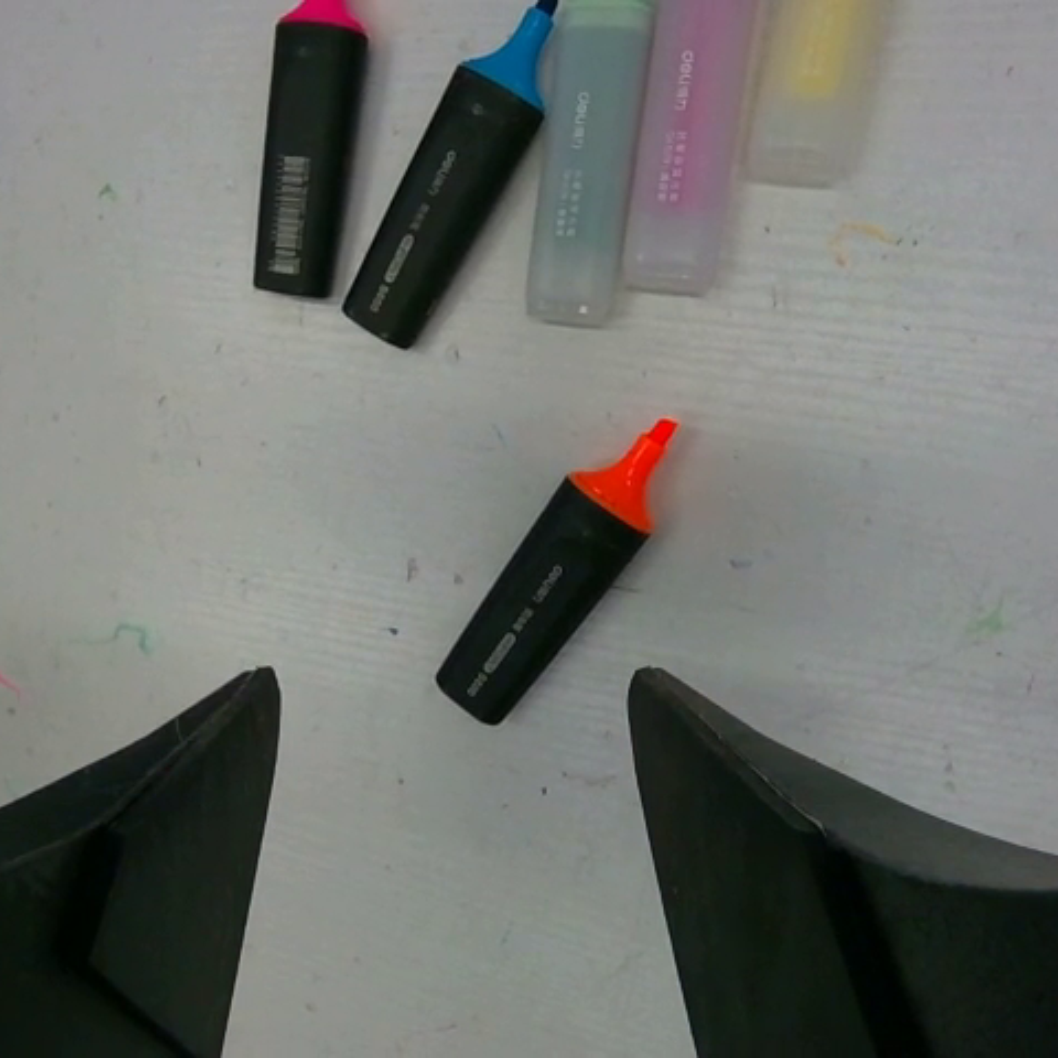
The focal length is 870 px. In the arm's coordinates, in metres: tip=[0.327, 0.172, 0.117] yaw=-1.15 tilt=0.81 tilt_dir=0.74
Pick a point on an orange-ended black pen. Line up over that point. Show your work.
Orange-ended black pen: pixel (591, 527)
Where the gripper would land: (562, 571)
Error right in the picture ≈ 0.008 m
Error up in the picture ≈ 0.012 m
Picture right, in the arm's axes = (cos(yaw), sin(yaw)) = (cos(-1.15), sin(-1.15)) = (0.408, -0.913)
Picture up, in the arm's axes = (-sin(yaw), cos(yaw)) = (0.913, 0.408)
Move = error right · picture right + error up · picture up = 0.008 · (0.408, -0.913) + 0.012 · (0.913, 0.408) = (0.014, -0.002) m
New position = tip + move = (0.327, 0.172) + (0.014, -0.002) = (0.341, 0.170) m
Distance to move = √(0.014² + (-0.002)²) = 0.014 m
Already lined up (within 0.02 m)? 0.014 < 0.02, so yes
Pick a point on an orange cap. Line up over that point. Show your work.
Orange cap: pixel (616, 486)
Where the gripper would land: (562, 571)
Error right in the picture ≈ 0.014 m
Error up in the picture ≈ 0.023 m
Picture right, in the arm's axes = (cos(yaw), sin(yaw)) = (cos(-1.15), sin(-1.15)) = (0.408, -0.913)
Picture up, in the arm's axes = (-sin(yaw), cos(yaw)) = (0.913, 0.408)
Move = error right · picture right + error up · picture up = 0.014 · (0.408, -0.913) + 0.023 · (0.913, 0.408) = (0.027, -0.003) m
New position = tip + move = (0.327, 0.172) + (0.027, -0.003) = (0.354, 0.169) m
Distance to move = √(0.027² + (-0.003)²) = 0.027 m
Already lined up (within 0.02 m)? 0.027 ≥ 0.02, so no
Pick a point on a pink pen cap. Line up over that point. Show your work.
Pink pen cap: pixel (704, 38)
Where the gripper would land: (562, 571)
Error right in the picture ≈ 0.034 m
Error up in the picture ≈ 0.132 m
Picture right, in the arm's axes = (cos(yaw), sin(yaw)) = (cos(-1.15), sin(-1.15)) = (0.408, -0.913)
Picture up, in the arm's axes = (-sin(yaw), cos(yaw)) = (0.913, 0.408)
Move = error right · picture right + error up · picture up = 0.034 · (0.408, -0.913) + 0.132 · (0.913, 0.408) = (0.134, 0.023) m
New position = tip + move = (0.327, 0.172) + (0.134, 0.023) = (0.461, 0.195) m
Distance to move = √(0.134² + 0.023²) = 0.136 m
Already lined up (within 0.02 m)? 0.136 ≥ 0.02, so no
